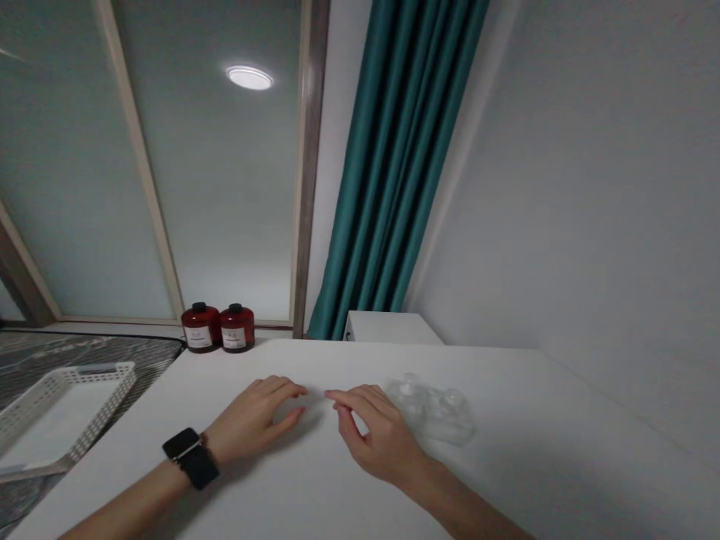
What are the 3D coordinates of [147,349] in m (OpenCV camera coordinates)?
(-0.714, 0.358, 0.705)

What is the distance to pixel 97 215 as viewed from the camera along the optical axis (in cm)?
120.8

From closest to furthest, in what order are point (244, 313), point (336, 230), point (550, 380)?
point (244, 313) → point (550, 380) → point (336, 230)

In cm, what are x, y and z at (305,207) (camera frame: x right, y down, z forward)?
(-28.2, -42.3, 117.7)

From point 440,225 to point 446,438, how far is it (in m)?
1.183

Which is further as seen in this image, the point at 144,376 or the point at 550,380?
the point at 550,380

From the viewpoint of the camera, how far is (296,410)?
315 millimetres

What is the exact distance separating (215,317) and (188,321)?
5.6 cm

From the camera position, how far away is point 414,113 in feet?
3.068

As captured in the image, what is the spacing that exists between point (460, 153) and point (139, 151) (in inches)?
60.00

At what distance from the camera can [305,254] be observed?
130.5cm

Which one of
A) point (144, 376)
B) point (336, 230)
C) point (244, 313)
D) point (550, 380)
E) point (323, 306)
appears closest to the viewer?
point (244, 313)

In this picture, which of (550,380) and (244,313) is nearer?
(244,313)

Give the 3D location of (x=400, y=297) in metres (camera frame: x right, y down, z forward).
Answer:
(0.224, 0.211, 1.394)

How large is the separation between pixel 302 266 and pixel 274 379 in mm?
1053

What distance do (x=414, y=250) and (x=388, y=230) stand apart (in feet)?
0.643

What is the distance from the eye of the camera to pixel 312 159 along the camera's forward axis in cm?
108.7

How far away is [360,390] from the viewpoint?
0.296m

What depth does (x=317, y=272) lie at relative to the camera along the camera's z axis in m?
1.313

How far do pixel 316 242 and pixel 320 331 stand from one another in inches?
30.64

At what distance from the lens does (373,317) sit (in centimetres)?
114.9

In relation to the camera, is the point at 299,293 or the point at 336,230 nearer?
the point at 336,230

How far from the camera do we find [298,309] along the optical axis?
4.842 feet
